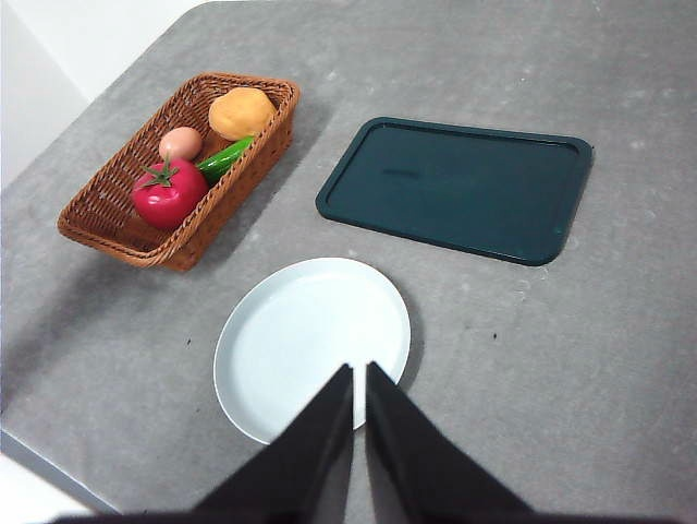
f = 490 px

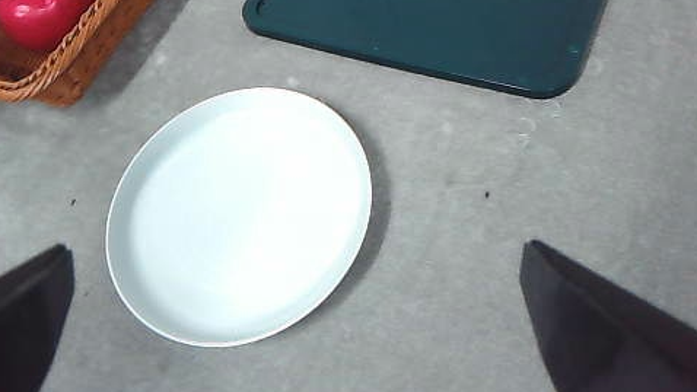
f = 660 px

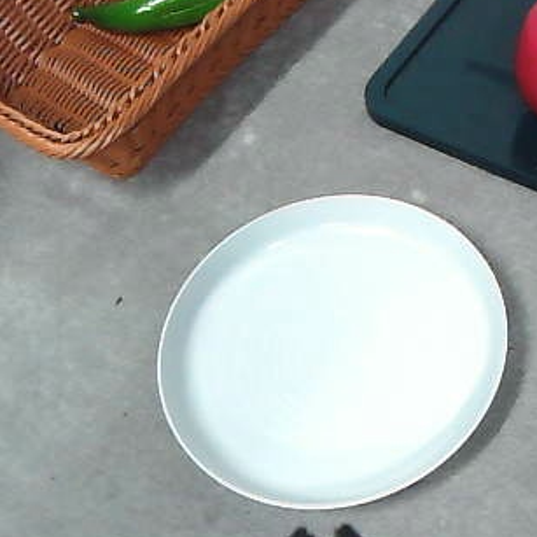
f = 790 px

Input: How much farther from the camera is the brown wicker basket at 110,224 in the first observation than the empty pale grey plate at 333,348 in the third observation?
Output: 7.7 inches
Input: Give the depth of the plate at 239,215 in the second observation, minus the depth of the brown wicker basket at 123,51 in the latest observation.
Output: -4.6 inches
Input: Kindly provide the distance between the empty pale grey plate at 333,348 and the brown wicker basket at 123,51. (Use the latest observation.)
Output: Approximately 11.6 inches
